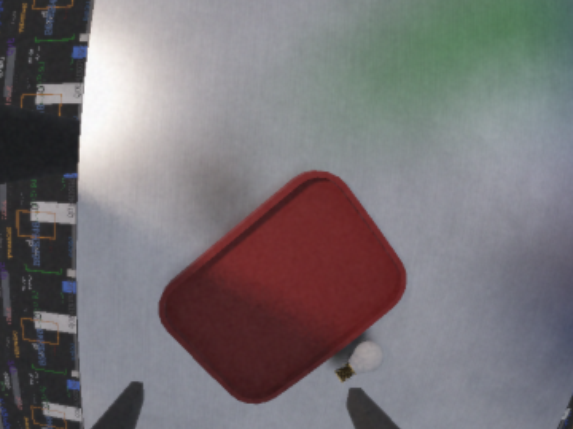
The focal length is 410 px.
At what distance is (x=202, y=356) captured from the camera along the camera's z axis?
1.005ft

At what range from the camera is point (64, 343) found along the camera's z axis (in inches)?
45.97

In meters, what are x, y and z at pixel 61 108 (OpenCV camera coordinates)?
(-0.650, -0.330, 1.072)

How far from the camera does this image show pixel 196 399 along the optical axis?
0.319 m

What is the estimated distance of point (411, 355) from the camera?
343mm

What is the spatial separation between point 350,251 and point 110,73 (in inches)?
8.85

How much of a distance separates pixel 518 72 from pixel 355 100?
0.166 m

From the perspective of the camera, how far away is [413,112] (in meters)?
0.313

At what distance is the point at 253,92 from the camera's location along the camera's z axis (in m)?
0.292

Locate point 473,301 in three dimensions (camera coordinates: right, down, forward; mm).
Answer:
(172, 73, 346)

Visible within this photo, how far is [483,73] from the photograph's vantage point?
318 mm

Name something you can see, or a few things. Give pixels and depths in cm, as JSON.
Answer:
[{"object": "bulb", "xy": [362, 361], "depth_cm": 31.1}, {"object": "tray", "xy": [284, 288], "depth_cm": 31.3}]

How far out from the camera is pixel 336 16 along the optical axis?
293mm
